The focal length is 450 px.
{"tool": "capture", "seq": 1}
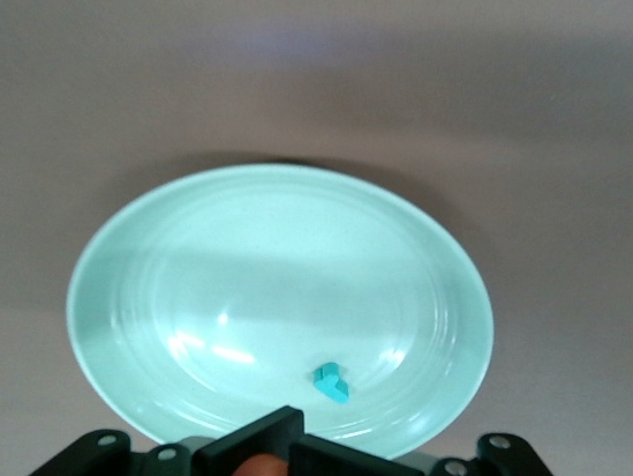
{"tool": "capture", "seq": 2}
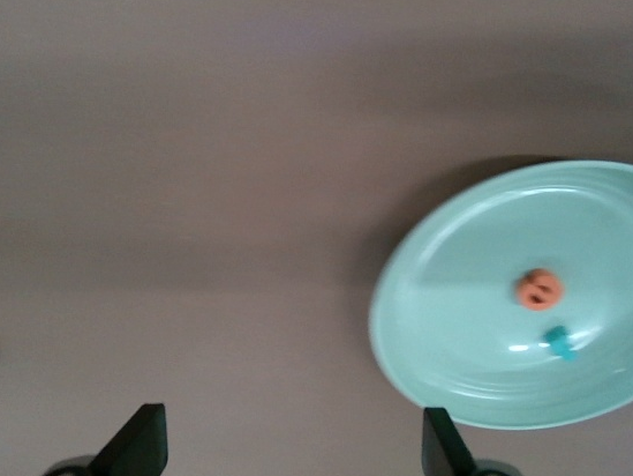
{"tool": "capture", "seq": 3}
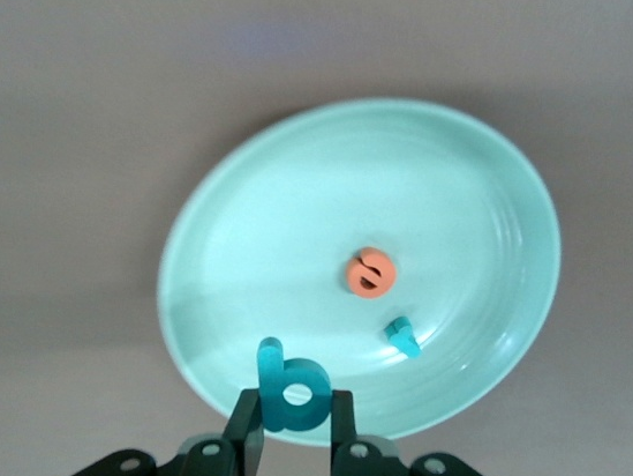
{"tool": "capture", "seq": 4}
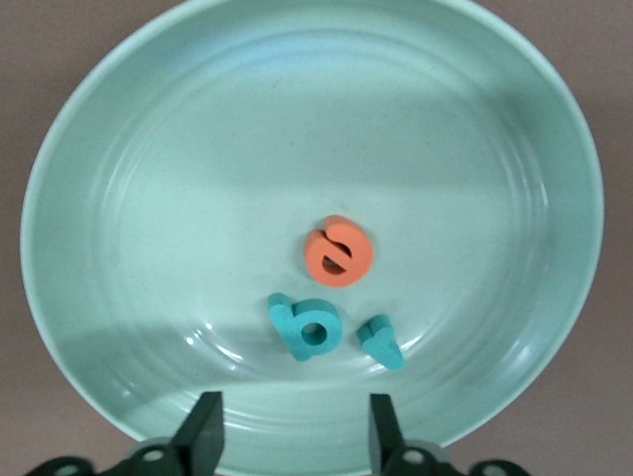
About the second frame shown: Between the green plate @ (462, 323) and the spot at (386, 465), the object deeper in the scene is the spot at (386, 465).
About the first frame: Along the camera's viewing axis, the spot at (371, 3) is 15.6 centimetres out.
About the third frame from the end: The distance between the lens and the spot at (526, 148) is 23.4 centimetres.
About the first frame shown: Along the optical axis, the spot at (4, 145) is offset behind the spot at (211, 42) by 2.5 centimetres.
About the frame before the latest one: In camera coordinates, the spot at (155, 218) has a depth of 21.7 centimetres.
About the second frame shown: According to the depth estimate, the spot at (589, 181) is 23.0 centimetres from the camera.
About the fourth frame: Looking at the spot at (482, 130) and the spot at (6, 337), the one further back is the spot at (6, 337).
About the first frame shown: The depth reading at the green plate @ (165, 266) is 21.1 centimetres.
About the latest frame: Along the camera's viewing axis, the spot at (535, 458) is 25.1 centimetres out.
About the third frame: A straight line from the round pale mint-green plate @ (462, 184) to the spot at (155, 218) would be 15.0 centimetres long.
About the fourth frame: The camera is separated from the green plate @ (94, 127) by 13.1 centimetres.
